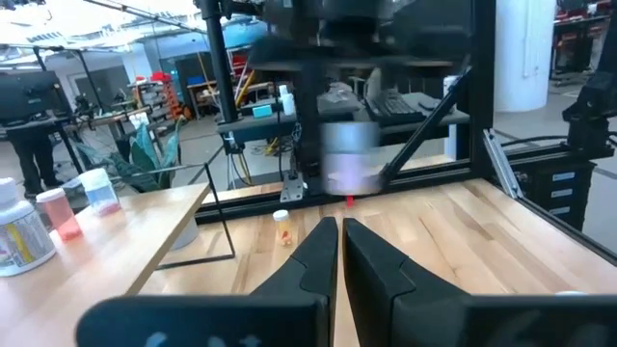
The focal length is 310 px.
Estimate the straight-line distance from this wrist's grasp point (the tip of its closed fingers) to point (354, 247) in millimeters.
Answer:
27

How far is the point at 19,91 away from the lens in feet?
10.236

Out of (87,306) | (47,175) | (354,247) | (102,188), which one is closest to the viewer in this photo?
(354,247)

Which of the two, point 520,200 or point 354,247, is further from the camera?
point 520,200

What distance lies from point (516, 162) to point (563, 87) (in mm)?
4681

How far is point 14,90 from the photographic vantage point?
3088 millimetres

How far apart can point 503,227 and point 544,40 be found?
3806 mm

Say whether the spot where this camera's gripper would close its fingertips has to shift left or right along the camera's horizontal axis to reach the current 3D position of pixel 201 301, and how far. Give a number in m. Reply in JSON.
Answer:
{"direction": "left", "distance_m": 0.023}

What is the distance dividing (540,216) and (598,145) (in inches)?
12.95

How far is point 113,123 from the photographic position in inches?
139.01

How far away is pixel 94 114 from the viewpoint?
373.6 centimetres

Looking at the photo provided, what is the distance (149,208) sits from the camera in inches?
17.33

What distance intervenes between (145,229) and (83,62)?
4406 millimetres

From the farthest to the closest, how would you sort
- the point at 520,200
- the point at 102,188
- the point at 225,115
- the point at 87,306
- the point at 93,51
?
1. the point at 93,51
2. the point at 225,115
3. the point at 520,200
4. the point at 102,188
5. the point at 87,306

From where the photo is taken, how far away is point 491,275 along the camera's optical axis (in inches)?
16.17

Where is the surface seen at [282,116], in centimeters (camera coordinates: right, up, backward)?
(-9.1, 19.4, -100.9)

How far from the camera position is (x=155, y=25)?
380.3 cm

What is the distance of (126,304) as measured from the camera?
0.115 feet

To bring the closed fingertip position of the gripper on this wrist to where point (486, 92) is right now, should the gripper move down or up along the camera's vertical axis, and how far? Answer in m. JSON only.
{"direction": "up", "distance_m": 0.191}

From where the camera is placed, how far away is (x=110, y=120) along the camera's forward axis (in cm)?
351.8

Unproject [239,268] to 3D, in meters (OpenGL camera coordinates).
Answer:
(-0.119, -0.153, -0.518)

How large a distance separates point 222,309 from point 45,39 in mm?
4877

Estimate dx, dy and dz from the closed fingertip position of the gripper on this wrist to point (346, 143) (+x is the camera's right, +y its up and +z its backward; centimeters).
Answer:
(1.9, 4.6, -14.6)

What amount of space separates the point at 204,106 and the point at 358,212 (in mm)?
4031

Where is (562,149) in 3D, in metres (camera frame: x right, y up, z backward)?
(0.572, 0.060, -0.702)

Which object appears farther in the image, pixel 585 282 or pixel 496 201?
pixel 496 201

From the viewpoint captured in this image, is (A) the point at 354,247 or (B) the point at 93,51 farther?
(B) the point at 93,51
